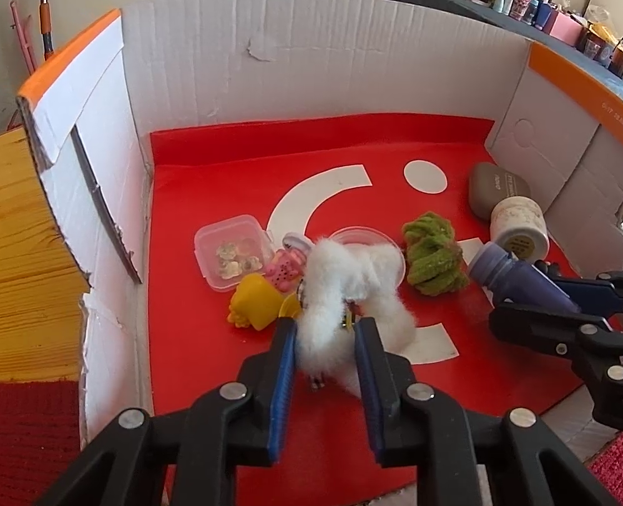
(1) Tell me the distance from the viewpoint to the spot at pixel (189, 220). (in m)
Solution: 0.179 m or so.
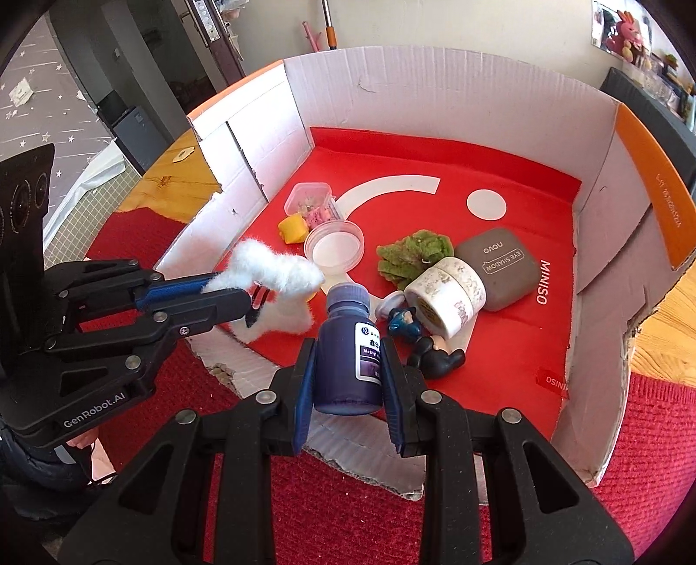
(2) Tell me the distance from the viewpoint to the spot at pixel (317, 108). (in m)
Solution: 0.220 m or so.
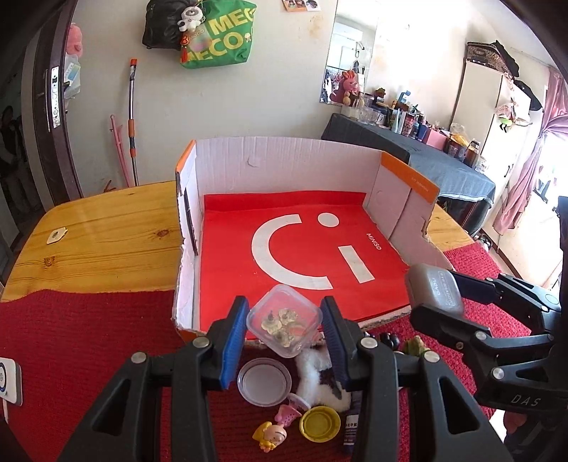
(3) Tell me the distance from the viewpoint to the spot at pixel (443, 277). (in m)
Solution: 0.127 m or so.
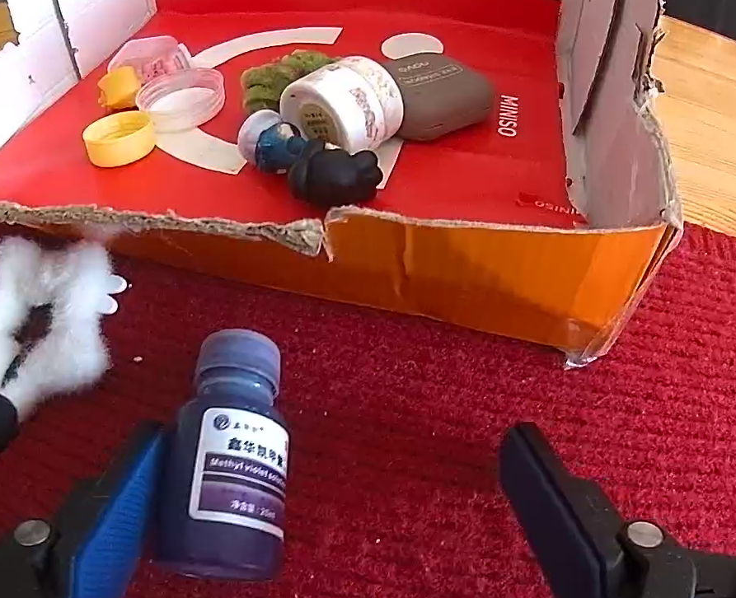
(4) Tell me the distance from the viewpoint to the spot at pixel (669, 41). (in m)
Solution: 0.296 m or so.
